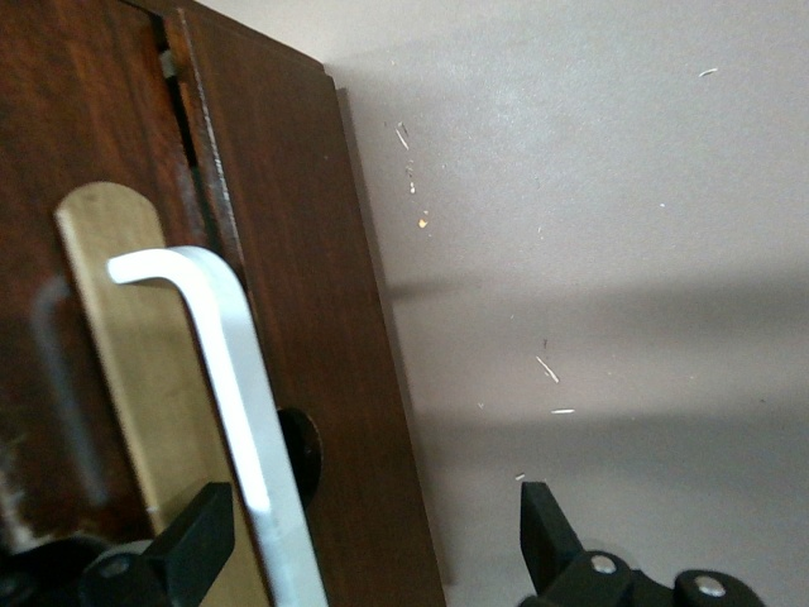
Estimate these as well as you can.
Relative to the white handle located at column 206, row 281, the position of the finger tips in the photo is lower.
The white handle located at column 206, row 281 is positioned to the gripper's left.
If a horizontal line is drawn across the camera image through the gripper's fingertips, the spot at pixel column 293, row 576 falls below it.
